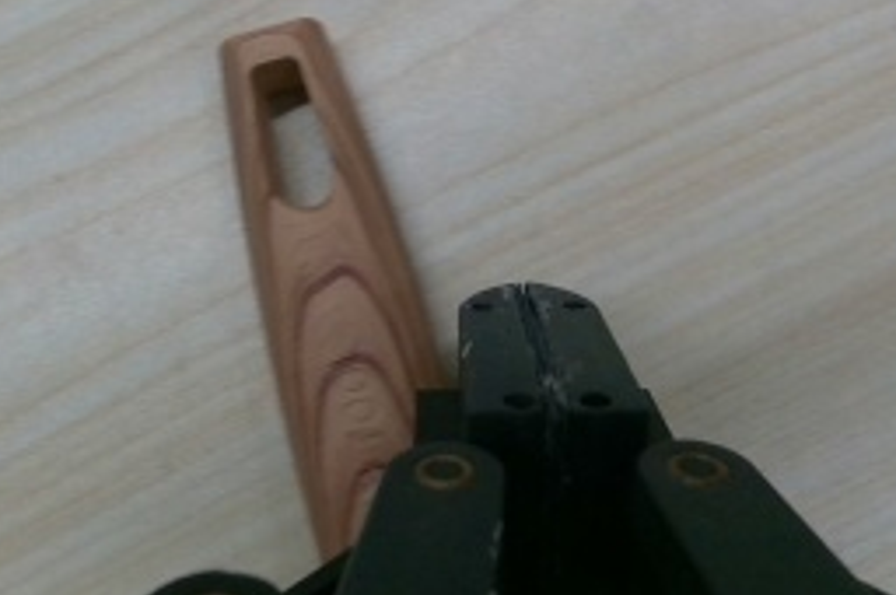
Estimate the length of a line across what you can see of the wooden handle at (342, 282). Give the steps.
Physical size ≈ 2.3 cm
Opposite edges: (261, 300), (411, 267)
Size in the image = sqrt((411 - 261)^2 + (300 - 267)^2) = 154 px
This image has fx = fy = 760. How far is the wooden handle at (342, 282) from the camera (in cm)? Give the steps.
Distance from the camera = focal length * physical size / size in the image = 760 * 2.3 / 154 = 11.4 cm
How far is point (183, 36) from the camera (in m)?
0.122
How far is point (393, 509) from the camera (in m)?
0.065
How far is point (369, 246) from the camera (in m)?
0.114
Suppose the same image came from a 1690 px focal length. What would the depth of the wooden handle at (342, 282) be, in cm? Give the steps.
Distance from the camera = focal length * physical size / size in the image = 1690 * 2.3 / 154 = 25.2 cm
